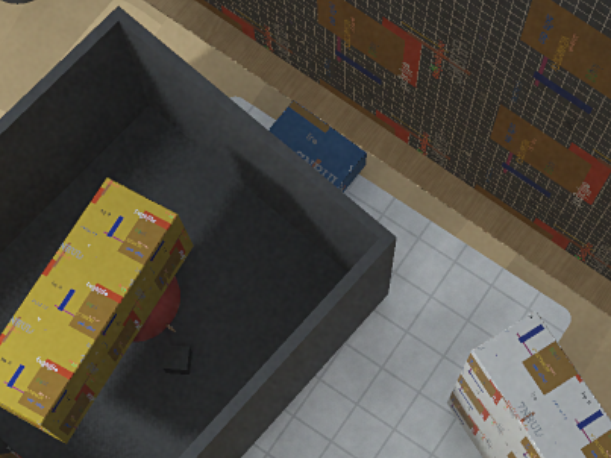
Give me the range from the camera to the spot at pixel (161, 246).

99.7 cm.

Estimate the true distance between the spot at pixel (255, 379) and the box at (84, 311).

14.8 cm.

Depth of the spot at pixel (0, 279) from the viewer?

114.0 cm.

Say which is more distant from the camera: the spot at pixel (255, 379) or the spot at pixel (367, 341).

The spot at pixel (367, 341).

